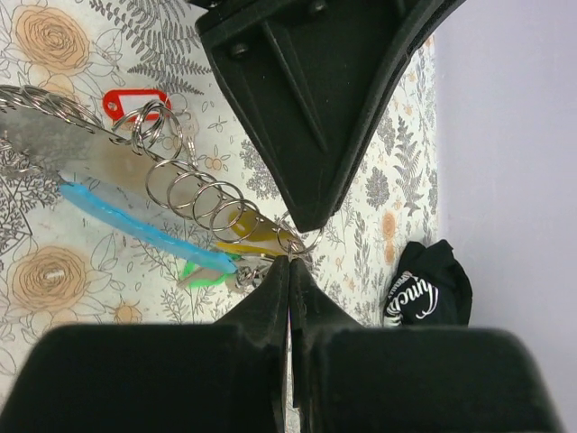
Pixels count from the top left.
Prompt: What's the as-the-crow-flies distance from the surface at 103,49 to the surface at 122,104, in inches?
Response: 1.4

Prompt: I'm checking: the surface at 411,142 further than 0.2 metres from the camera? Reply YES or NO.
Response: YES

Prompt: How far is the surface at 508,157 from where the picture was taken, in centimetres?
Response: 57.6

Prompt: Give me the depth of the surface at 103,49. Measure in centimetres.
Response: 23.3

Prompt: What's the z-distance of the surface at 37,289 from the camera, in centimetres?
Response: 20.7

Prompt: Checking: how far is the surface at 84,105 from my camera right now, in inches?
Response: 8.8

